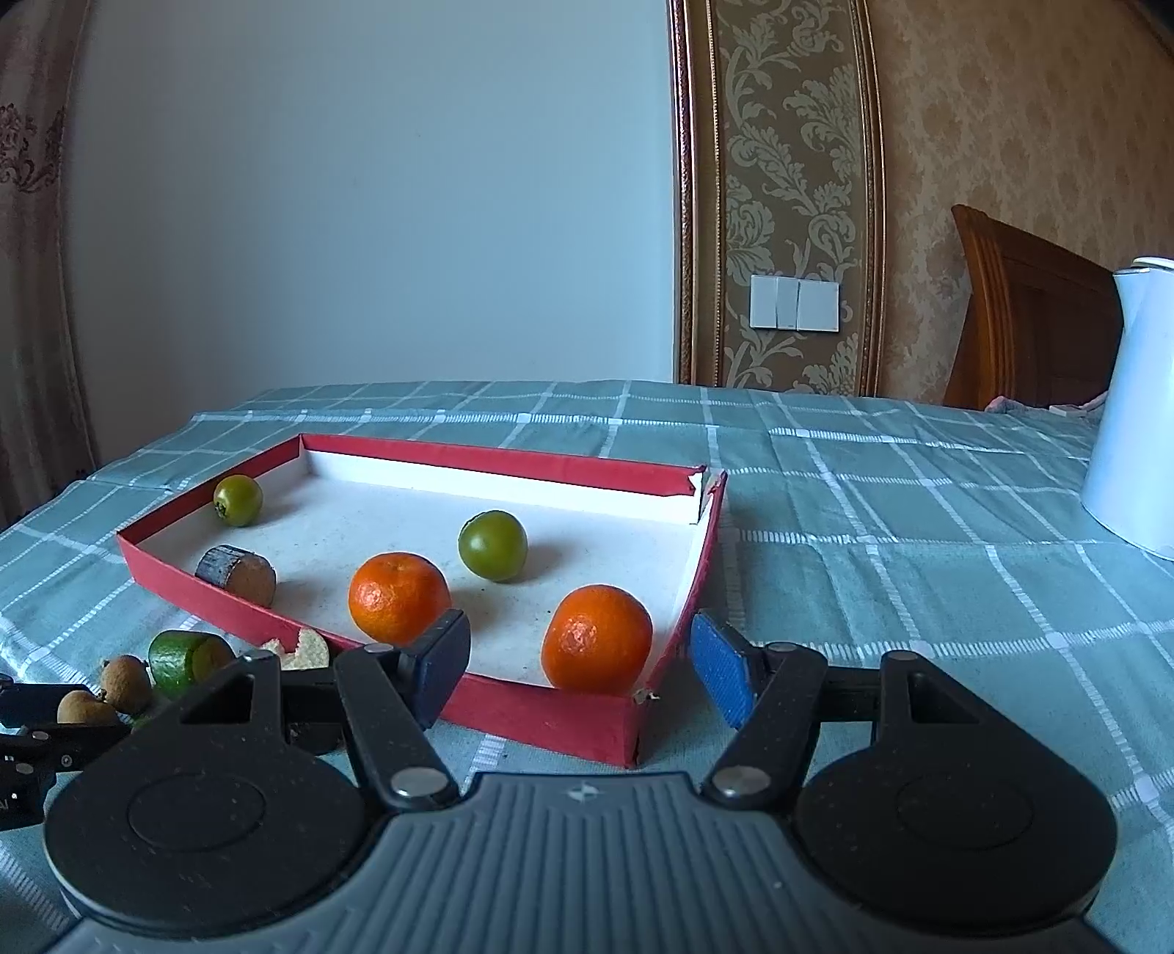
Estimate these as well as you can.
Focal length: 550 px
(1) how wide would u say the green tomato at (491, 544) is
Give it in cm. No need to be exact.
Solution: 3 centimetres.
